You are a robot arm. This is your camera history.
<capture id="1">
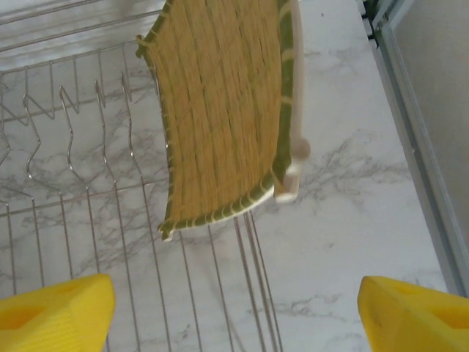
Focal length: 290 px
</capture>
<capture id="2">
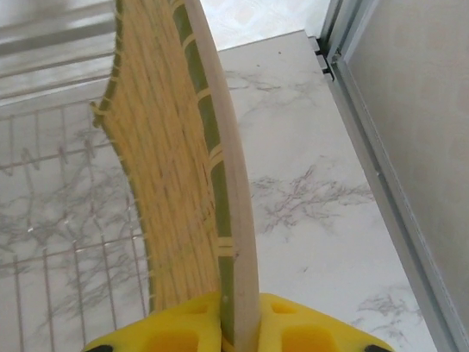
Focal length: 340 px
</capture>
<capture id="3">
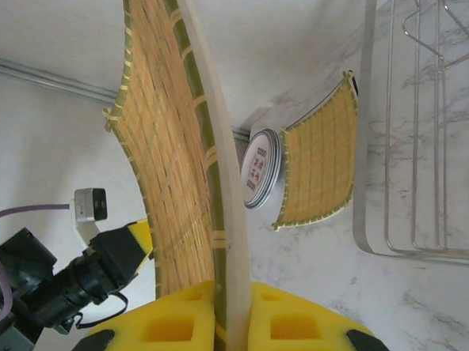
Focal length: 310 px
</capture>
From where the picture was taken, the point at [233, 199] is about 2.9 in away.
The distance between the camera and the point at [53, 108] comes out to 32.5 in.
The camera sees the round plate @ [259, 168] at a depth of 29.5 in.
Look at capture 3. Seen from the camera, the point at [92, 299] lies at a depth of 14.4 in.
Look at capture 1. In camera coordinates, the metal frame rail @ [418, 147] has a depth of 13.8 in.
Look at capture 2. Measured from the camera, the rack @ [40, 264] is 14.4 in away.
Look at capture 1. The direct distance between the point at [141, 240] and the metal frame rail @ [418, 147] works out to 13.7 in.
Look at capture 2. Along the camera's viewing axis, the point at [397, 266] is 14.2 in out.
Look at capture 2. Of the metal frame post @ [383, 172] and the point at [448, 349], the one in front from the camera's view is the point at [448, 349].
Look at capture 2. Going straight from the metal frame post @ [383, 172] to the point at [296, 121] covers 5.0 in.
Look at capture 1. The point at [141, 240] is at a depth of 12.6 in.
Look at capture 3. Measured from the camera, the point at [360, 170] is 18.1 in away.
